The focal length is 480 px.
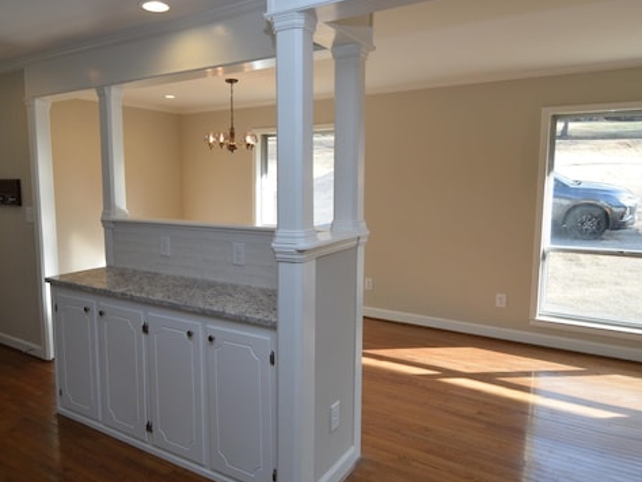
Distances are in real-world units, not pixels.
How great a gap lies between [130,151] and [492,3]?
4.67 meters

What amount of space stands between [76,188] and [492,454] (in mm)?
4670

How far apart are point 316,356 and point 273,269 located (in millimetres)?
609

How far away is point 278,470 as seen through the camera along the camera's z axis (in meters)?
2.12

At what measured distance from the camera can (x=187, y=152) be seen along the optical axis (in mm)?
6639

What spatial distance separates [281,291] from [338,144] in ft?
2.63

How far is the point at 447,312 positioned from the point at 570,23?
287 centimetres

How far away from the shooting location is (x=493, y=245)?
187 inches

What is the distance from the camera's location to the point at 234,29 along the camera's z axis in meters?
2.64

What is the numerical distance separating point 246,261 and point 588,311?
3.38 metres

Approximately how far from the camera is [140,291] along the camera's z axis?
99.4 inches

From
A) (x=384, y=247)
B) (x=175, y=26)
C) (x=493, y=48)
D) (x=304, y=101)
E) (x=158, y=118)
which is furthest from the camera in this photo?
(x=158, y=118)

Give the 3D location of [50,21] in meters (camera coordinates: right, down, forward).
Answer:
(-1.63, -1.33, 2.77)

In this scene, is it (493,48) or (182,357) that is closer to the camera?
(182,357)

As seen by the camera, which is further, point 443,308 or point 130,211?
point 130,211

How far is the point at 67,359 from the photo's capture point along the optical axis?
112 inches

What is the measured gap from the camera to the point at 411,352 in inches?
172

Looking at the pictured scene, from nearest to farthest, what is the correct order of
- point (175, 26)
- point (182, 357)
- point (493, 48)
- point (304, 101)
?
point (304, 101), point (182, 357), point (175, 26), point (493, 48)

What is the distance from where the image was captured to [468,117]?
4.73m

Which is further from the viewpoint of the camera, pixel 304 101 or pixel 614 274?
pixel 614 274

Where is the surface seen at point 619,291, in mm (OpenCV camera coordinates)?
(2544, 430, 4392)

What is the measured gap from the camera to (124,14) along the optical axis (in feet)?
8.81

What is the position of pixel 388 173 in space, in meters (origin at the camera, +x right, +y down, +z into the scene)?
(0.71, -0.72, 5.21)
